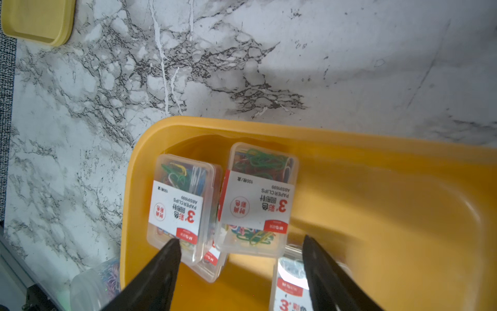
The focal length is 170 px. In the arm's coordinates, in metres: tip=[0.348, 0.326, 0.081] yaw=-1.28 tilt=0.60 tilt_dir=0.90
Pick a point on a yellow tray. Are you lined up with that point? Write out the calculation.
Yellow tray: pixel (396, 201)
Going straight down, the gripper lands at: (256, 232)
Gap right in the picture ≈ 0.089 m
Gap up in the picture ≈ 0.019 m
Picture right, in the arm's axes = (cos(yaw), sin(yaw)) = (cos(-1.28), sin(-1.28)) = (0.287, -0.958)
Picture up, in the arm's axes = (-sin(yaw), cos(yaw)) = (0.958, 0.287)
Move = gap right · picture right + gap up · picture up = 0.089 · (0.287, -0.958) + 0.019 · (0.958, 0.287) = (0.044, -0.080) m
New position = tip + move = (0.348, 0.326) + (0.044, -0.080) = (0.392, 0.246) m
Distance to move = √(0.044² + (-0.080)²) = 0.091 m
Lined up (within 0.02 m)? 0.091 ≥ 0.02, so no
